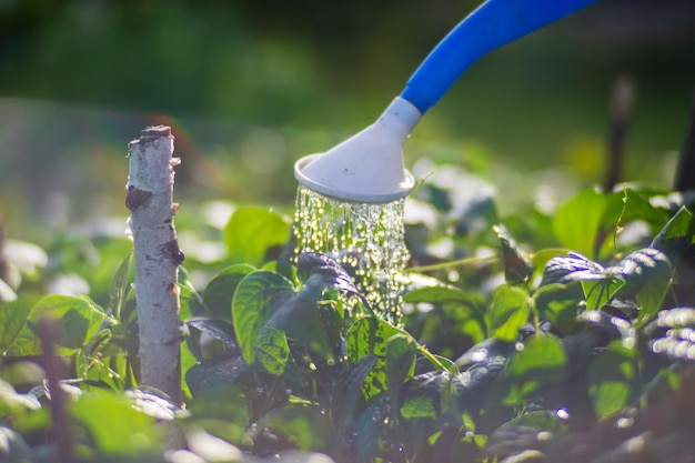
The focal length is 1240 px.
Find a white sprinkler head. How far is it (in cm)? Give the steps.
Pixel: (365, 161)
Endpoints: (315, 191), (421, 117)
Size in the image = √((421 - 315)² + (191 - 117)²) = 129 px
Physical size ≈ 11.6 cm
Depth = focal length · physical size / size in the image = 1240 · 11.6 / 129 = 111.5 cm
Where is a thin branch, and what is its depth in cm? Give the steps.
Pixel: (617, 129)
Endpoints: (608, 192), (625, 77)
Size in the image = √((625 - 608)² + (192 - 77)²) = 116 px
Physical size ≈ 18.9 cm
Depth = focal length · physical size / size in the image = 1240 · 18.9 / 116 = 202.0 cm
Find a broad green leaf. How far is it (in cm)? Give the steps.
Pixel: (68, 321)
Endpoints: (4, 352), (100, 309)
Size in the image = √((100 - 4)² + (352 - 309)²) = 105 px
Physical size ≈ 9.3 cm
Depth = focal length · physical size / size in the image = 1240 · 9.3 / 105 = 109.8 cm
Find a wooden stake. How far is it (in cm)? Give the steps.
Pixel: (157, 257)
Endpoints: (150, 128), (177, 403)
Size in the image = √((177 - 150)² + (403 - 128)²) = 276 px
Physical size ≈ 23.6 cm
Depth = focal length · physical size / size in the image = 1240 · 23.6 / 276 = 106.0 cm
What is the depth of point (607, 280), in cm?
101.6
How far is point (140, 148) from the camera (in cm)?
103.1
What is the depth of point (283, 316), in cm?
103.6
